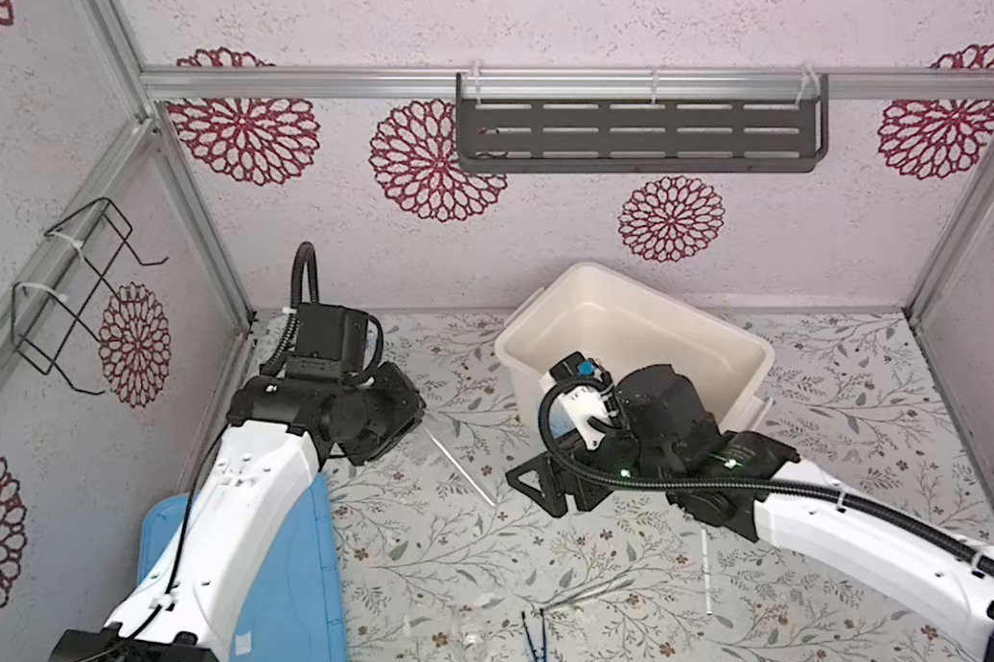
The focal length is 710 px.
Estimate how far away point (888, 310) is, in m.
1.263
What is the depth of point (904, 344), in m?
1.205
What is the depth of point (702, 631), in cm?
88.9
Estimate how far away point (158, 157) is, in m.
1.009
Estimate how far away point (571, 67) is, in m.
0.947
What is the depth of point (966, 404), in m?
1.168
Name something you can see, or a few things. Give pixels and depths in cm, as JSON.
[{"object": "clear petri dish", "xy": [472, 642], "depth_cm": 87.8}, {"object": "blue tweezers", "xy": [540, 651], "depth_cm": 86.7}]
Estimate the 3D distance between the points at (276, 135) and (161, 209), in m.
0.206
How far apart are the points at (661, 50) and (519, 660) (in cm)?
79.6
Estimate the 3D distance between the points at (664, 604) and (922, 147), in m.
0.760
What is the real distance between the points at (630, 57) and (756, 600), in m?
0.728
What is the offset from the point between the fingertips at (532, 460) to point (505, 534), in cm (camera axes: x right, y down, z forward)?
-4.1, 12.2, 19.0
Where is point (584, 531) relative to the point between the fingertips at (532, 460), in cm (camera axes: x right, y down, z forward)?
6.6, 11.8, 18.8
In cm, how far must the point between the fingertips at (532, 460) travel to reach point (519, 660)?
26.2
